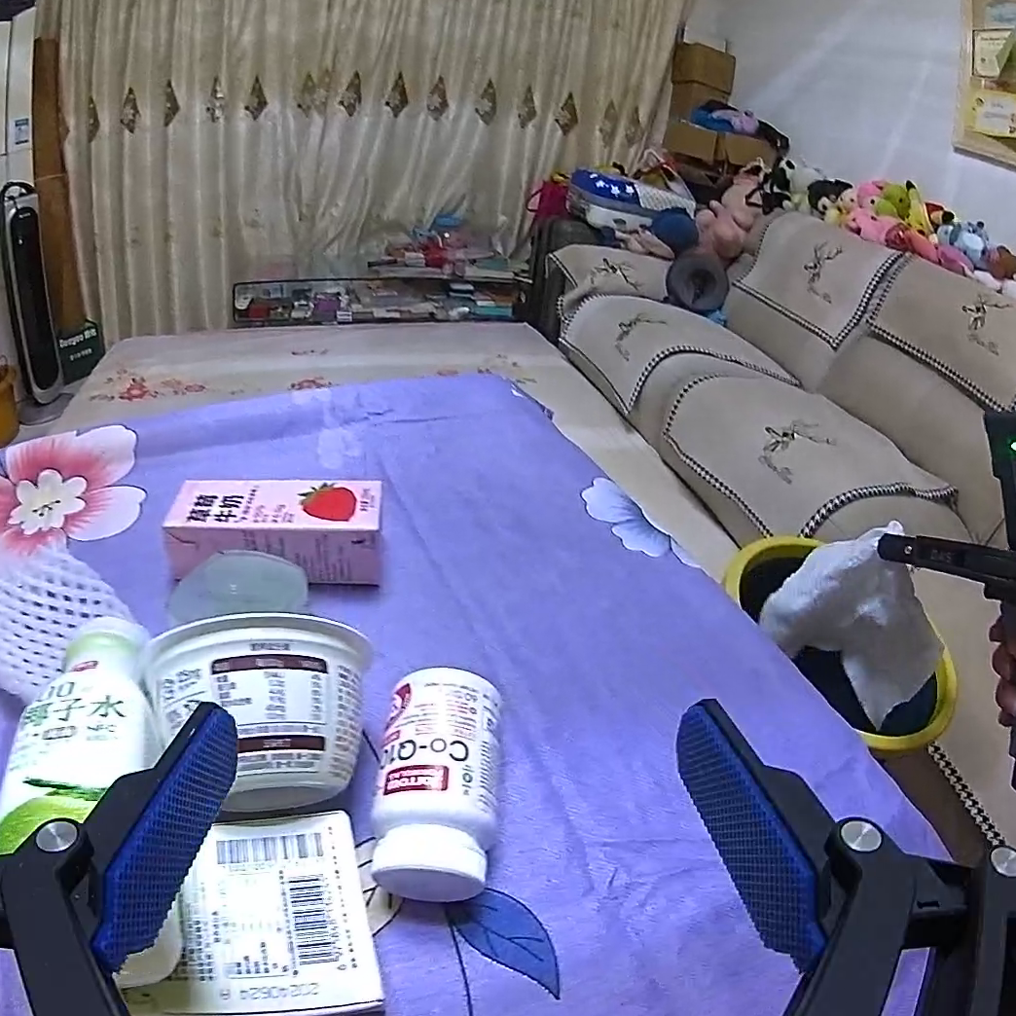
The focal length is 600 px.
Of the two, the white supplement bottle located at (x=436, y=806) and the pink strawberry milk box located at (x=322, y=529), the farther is the pink strawberry milk box.
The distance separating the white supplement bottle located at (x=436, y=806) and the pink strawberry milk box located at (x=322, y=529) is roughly 16.7 cm.
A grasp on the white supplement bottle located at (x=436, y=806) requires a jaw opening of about 4.1 cm.
